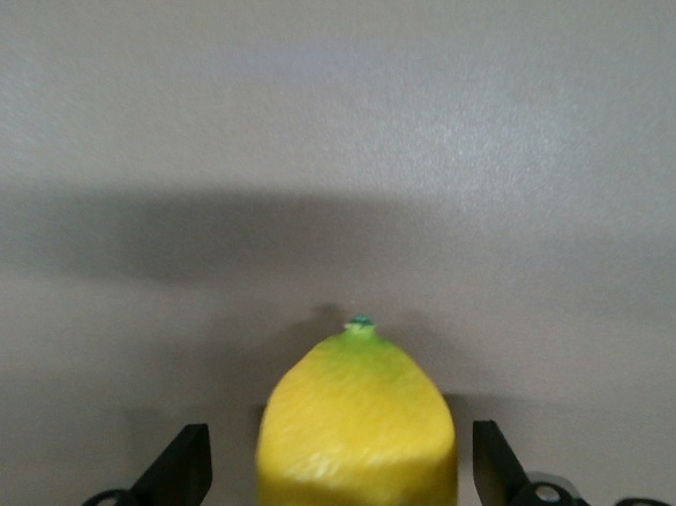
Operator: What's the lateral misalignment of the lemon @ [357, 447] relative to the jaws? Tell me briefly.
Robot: It's 7 mm to the right.
